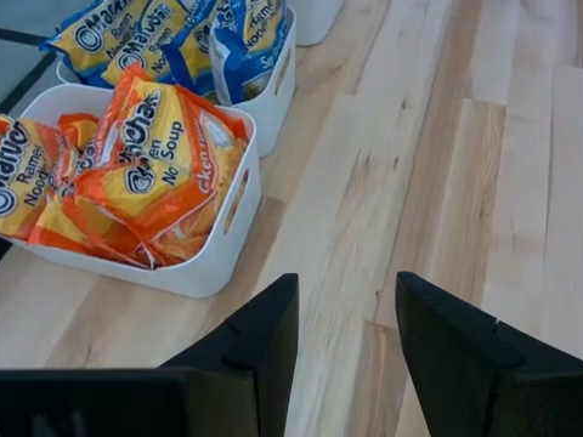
For this image, determine the depth of point (x=542, y=78). Use a full sentence.
From where the picture was taken, point (x=542, y=78) is about 41.8 centimeters away.
please estimate depth for point (x=431, y=134)
Use a full sentence.
In camera coordinates, point (x=431, y=134) has a depth of 39.3 centimeters.
Straight-line distance, point (x=431, y=134) to point (x=47, y=386)? Use a full sentence.
As the crow flies, point (x=431, y=134) to point (x=47, y=386) is 40.6 centimeters.
What's the front-to-back distance from point (x=47, y=386) to point (x=66, y=111), relative to the camera? Use a full sentence.
Along the optical axis, point (x=66, y=111) lies beyond point (x=47, y=386) by 31.6 centimeters.
Find the distance between point (x=453, y=47) and the camera. Use a full sentence.
Measured from the camera, point (x=453, y=47) is 45.7 centimeters away.
Tell me the distance between the camera and point (x=102, y=155). Use a full sentence.
The photo places point (x=102, y=155) at a depth of 26.6 centimeters.
Please report the distance between the lens and point (x=470, y=219). Use a full sentence.
Along the camera's viewing axis, point (x=470, y=219) is 33.9 centimeters out.
